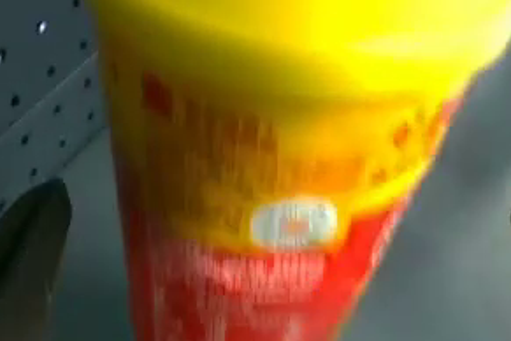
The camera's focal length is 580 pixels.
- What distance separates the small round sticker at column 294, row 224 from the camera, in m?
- 0.100 m
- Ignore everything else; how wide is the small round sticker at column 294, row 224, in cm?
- 1.5 cm
